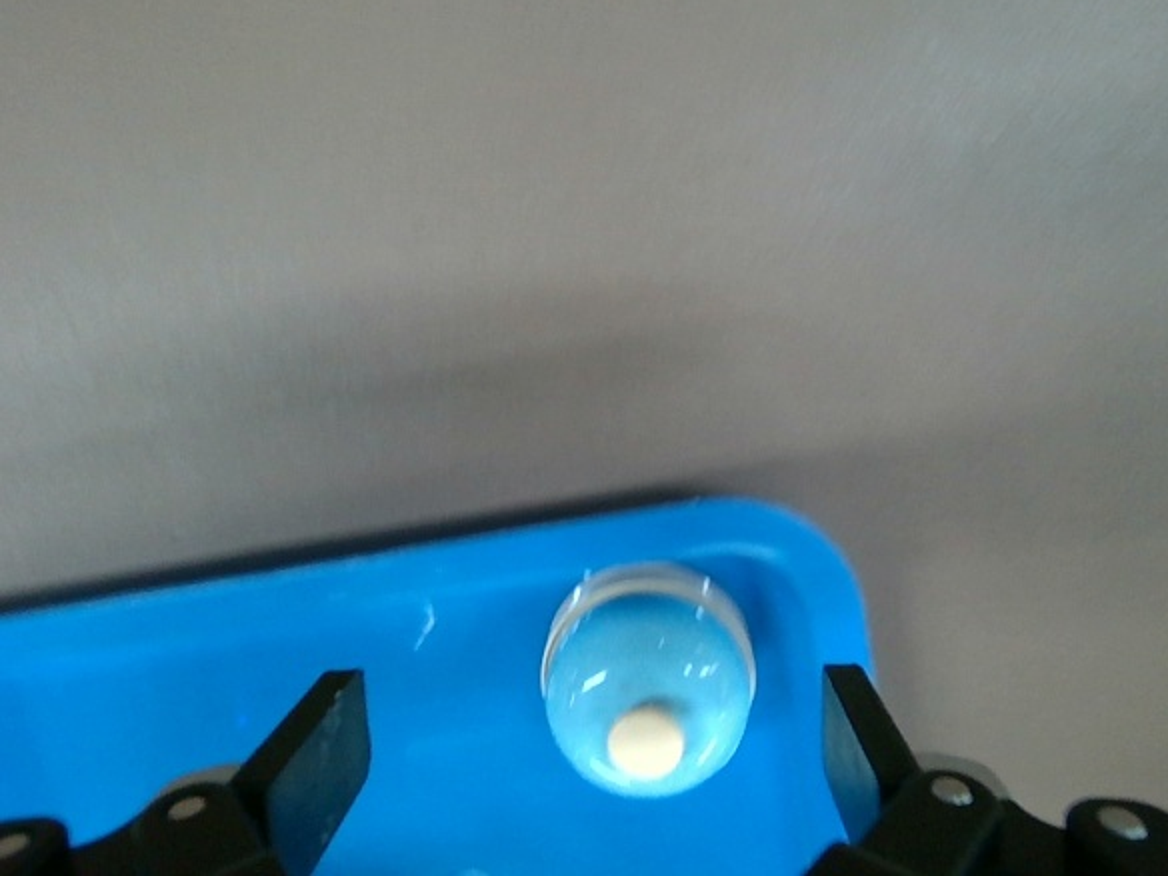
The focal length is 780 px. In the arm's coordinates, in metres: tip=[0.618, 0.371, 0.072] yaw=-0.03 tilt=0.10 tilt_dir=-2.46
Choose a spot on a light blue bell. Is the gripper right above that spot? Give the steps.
Light blue bell: at (647, 685)
Going straight down, the gripper lands at: (620, 568)
Gap right in the image ≈ 0.010 m
Gap up in the image ≈ -0.022 m
Image right, in the arm's axes = (cos(yaw), sin(yaw)) = (cos(-0.03), sin(-0.03)) = (1.000, -0.030)
Image up, in the arm's axes = (-sin(yaw), cos(yaw)) = (0.030, 1.000)
Move = gap right * image right + gap up * image up = 0.010 * (1.000, -0.030) + (-0.022) * (0.030, 1.000) = (0.009, -0.022) m
Goal = tip + move = (0.618, 0.371) + (0.009, -0.022) = (0.627, 0.349) m
Distance to move = sqrt(0.009^2 + (-0.022)^2) = 0.024 m
Lined up (within 0.02 m)? 0.024 >= 0.02, so no
